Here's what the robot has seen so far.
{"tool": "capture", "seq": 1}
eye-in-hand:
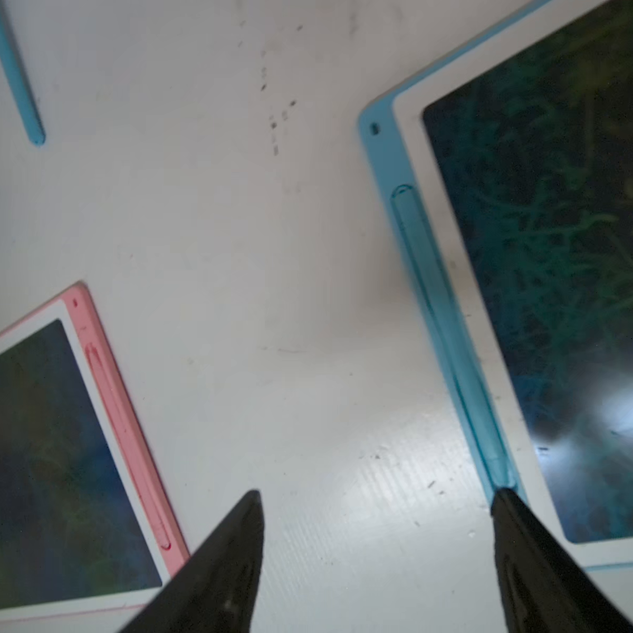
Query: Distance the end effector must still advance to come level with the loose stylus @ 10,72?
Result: 18.4 centimeters.
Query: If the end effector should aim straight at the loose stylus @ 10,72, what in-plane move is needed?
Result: Left 21.6 centimeters; up 11.3 centimeters.
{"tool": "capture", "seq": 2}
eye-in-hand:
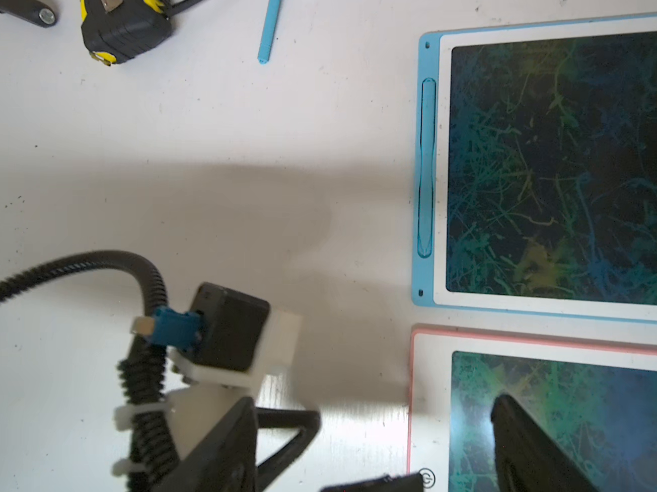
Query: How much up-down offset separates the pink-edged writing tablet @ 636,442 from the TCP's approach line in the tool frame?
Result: Down 12.1 centimeters.
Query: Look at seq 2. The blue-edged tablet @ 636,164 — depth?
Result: 22.3 centimeters.
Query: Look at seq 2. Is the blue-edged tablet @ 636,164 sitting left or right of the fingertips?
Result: Right.
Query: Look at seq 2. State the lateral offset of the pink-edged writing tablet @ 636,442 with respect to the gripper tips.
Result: Right 17.2 centimeters.
